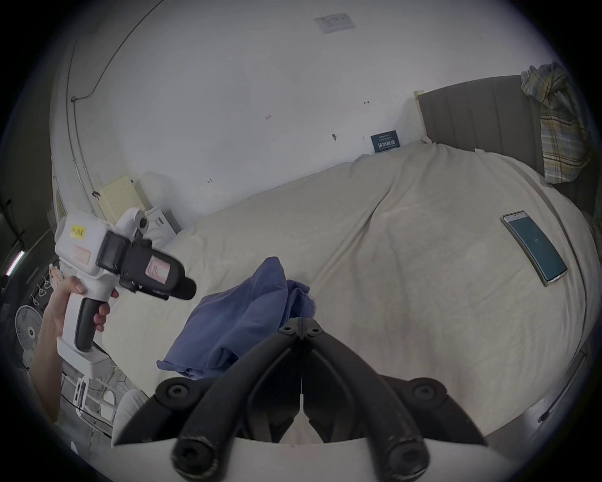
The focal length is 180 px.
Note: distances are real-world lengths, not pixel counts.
How much distance lies between the point at (281, 239) and the point at (454, 251), point to point? No need to be exact. 38 cm
How far is the point at (174, 303) from where the picture was taken? No need to be exact. 40 cm
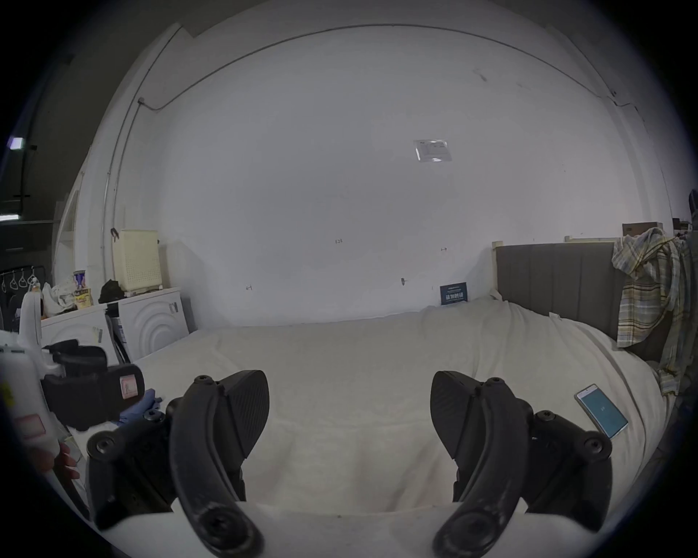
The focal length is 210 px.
How much distance lies between the point at (422, 240) and the point at (286, 248), point to point? No need to be exact. 82 cm
How far is the point at (286, 248) from where the picture was taken? No need to be exact. 123 cm
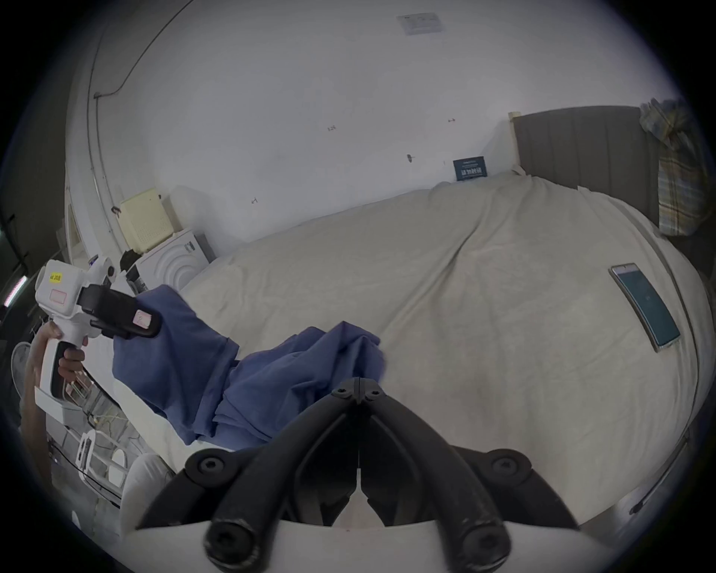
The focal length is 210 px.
How much distance lies between the point at (542, 332) and the point at (348, 268), point to point? No need to be exact. 37 cm
How far is the point at (542, 332) from where the picture was taken? No need to be exact. 17 cm
